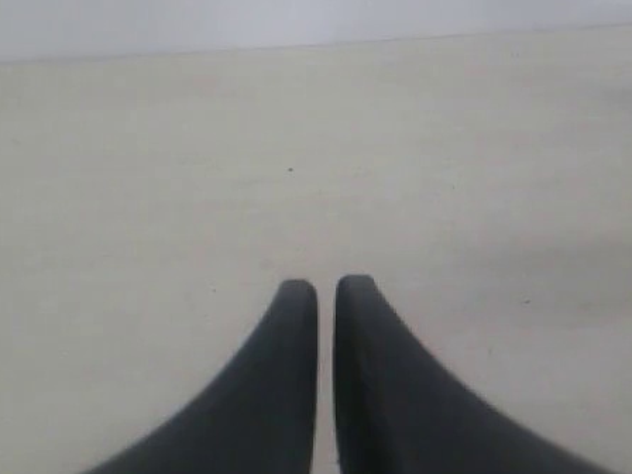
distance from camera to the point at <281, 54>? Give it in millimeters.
649 millimeters

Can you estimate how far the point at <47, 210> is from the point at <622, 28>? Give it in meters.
0.567 meters

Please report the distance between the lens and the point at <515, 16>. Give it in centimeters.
66.6 centimeters

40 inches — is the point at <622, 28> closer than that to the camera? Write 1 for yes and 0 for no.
1

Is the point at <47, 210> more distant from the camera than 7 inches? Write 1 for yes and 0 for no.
1

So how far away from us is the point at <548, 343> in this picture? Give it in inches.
14.2 inches

